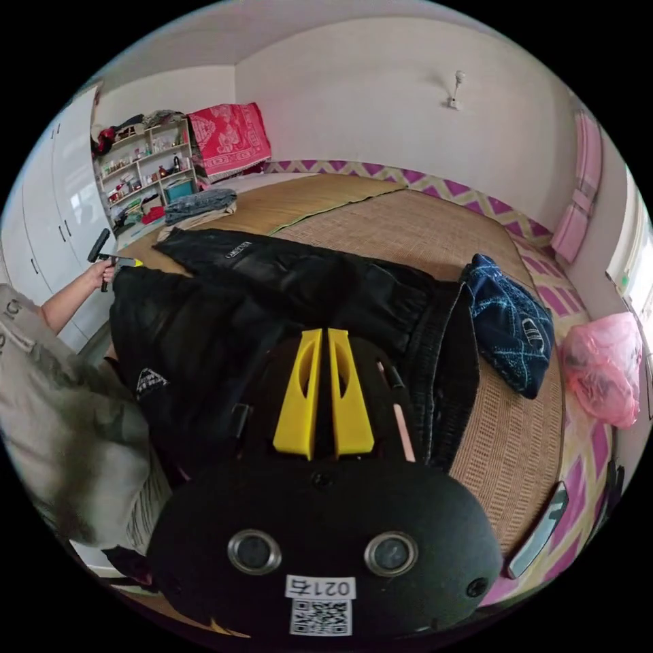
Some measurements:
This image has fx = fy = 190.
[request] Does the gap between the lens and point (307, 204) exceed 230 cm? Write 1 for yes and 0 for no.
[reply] 0
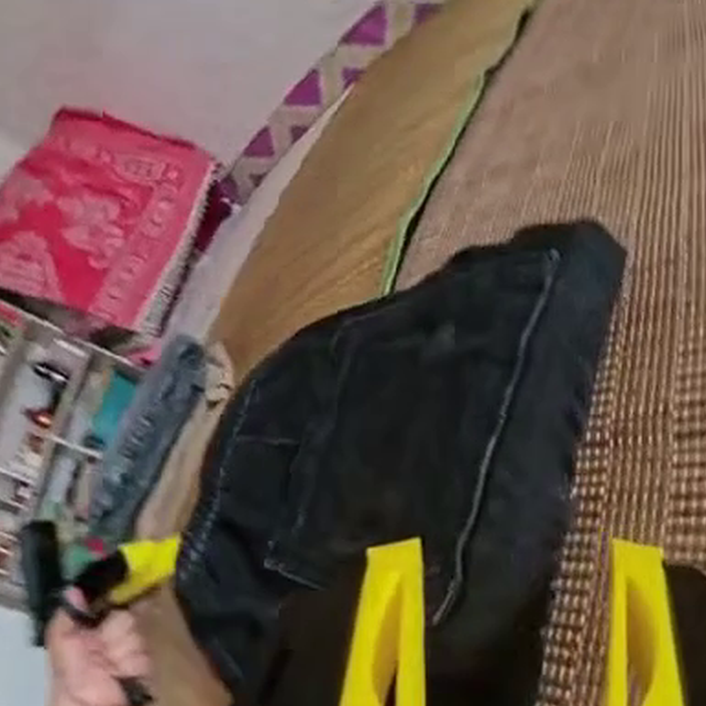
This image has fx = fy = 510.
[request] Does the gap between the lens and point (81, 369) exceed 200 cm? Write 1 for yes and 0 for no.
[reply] 1
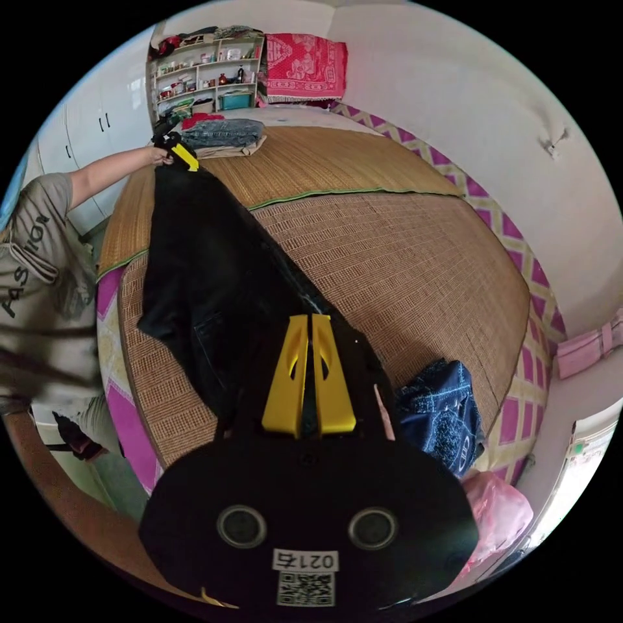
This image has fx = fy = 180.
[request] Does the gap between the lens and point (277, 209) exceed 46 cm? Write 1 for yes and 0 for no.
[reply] 1
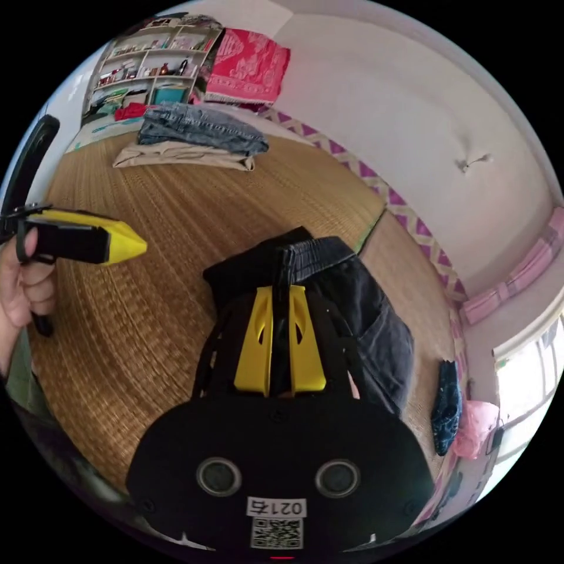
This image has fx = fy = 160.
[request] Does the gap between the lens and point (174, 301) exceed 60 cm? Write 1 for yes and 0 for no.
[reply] 0
